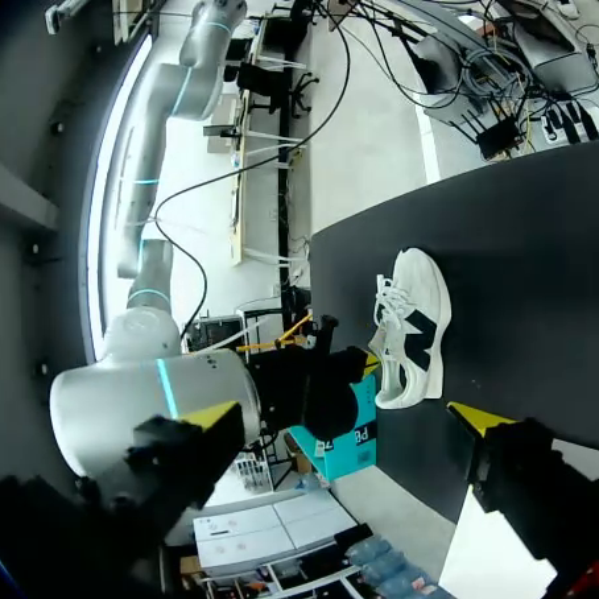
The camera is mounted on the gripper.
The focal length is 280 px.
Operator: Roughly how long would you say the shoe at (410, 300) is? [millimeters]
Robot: Approx. 276 mm
